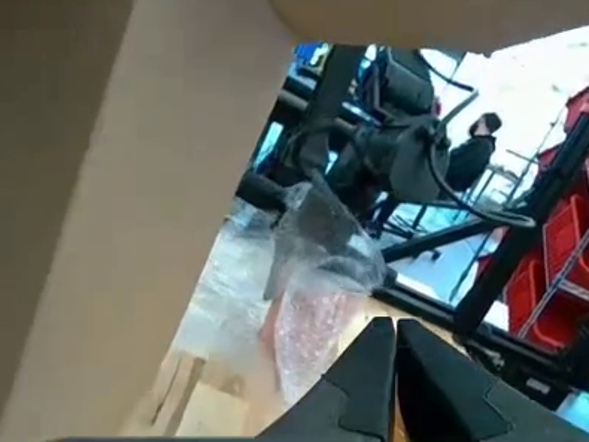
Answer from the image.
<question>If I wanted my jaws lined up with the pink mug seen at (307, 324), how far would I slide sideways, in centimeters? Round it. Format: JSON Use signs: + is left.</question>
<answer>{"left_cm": 6}</answer>
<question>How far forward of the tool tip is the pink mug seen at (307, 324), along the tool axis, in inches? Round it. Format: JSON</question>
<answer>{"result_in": 14}</answer>
